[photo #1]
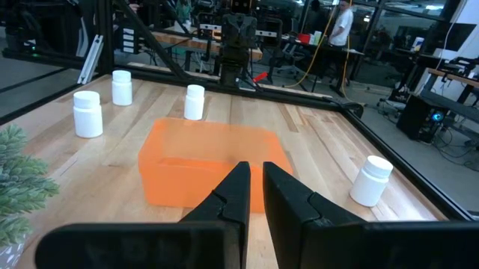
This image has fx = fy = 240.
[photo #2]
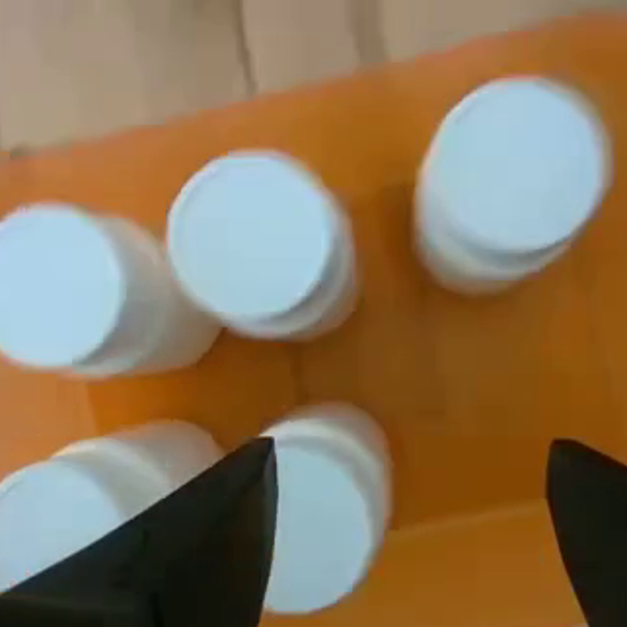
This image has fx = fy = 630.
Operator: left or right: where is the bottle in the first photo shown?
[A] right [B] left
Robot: B
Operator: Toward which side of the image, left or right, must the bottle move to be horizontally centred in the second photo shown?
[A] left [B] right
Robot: A
